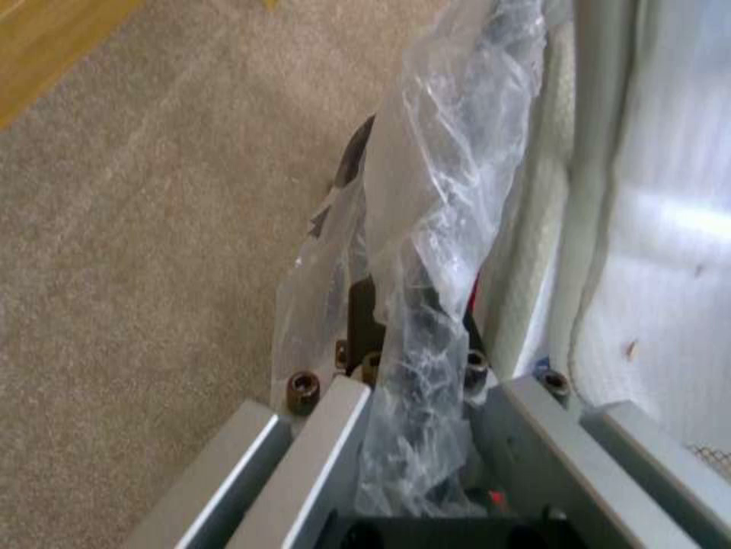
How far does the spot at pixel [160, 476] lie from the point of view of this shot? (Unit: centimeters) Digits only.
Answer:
39.7
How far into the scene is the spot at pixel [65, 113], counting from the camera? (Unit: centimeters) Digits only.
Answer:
43.7
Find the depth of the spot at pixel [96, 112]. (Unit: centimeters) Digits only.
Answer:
45.1
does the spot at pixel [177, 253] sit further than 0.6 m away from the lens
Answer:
no
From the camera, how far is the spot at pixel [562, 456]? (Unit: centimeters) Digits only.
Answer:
7.4
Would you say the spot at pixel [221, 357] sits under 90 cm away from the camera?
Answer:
yes
